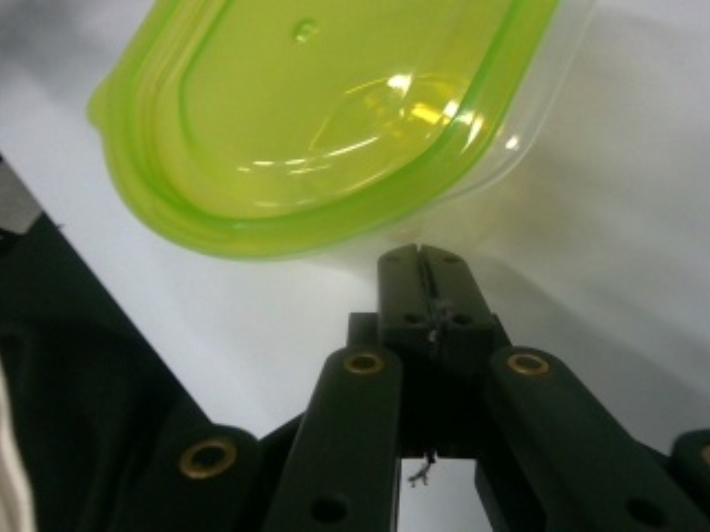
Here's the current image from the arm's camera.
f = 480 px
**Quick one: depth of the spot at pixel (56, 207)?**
around 225 mm

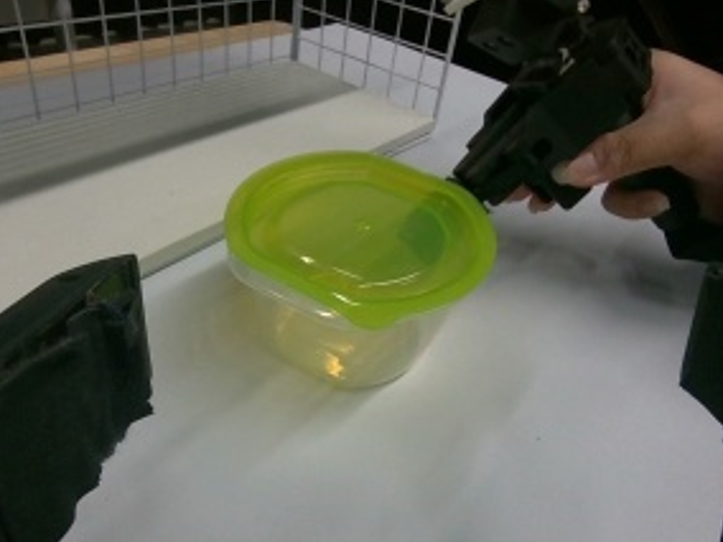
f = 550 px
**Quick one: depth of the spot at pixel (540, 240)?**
around 346 mm

